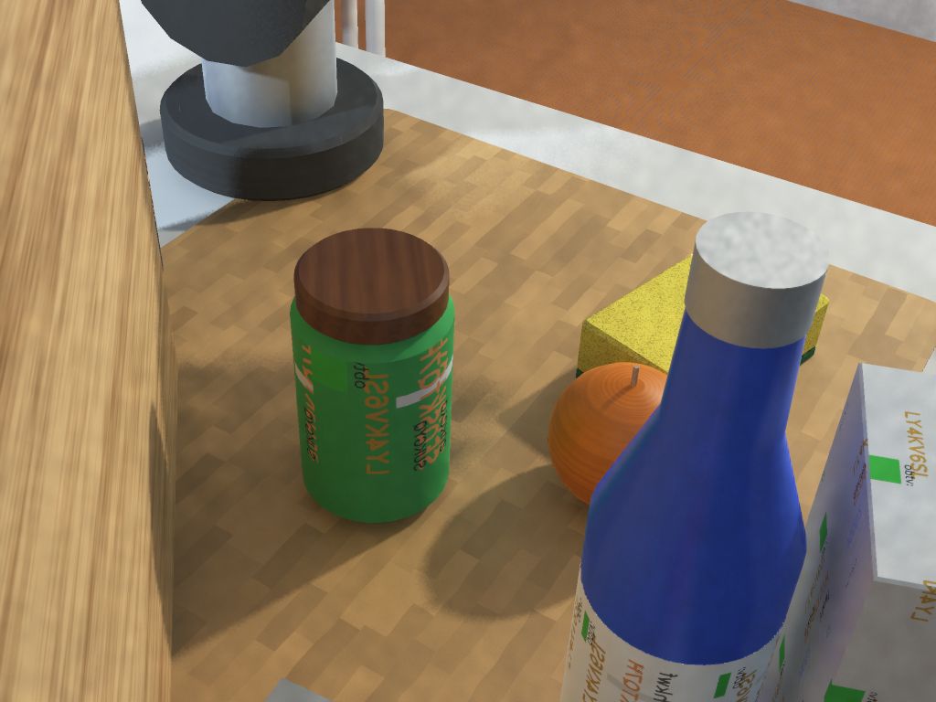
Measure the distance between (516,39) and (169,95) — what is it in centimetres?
189.2

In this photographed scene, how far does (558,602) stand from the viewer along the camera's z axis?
47.7cm

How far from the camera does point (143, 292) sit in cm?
46.0

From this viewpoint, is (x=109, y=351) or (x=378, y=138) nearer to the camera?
(x=109, y=351)

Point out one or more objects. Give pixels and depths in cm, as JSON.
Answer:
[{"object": "jar", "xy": [373, 373], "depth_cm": 44.5}]

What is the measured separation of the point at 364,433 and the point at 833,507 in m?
0.191

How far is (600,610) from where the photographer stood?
12.94 inches

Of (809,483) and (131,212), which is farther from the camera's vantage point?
(809,483)

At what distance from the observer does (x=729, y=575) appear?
30.1cm

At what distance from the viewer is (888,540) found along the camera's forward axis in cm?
28.8

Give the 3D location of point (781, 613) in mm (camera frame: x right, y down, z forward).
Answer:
(85, 71, 322)

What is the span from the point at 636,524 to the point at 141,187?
0.271 meters

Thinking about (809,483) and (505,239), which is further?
(505,239)

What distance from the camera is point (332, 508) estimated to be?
50.0 centimetres

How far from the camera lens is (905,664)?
295mm

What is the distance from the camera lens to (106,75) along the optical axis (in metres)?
0.403

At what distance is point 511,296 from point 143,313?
231 mm

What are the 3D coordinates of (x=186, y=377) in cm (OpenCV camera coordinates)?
(-13.6, 1.3, 57.3)
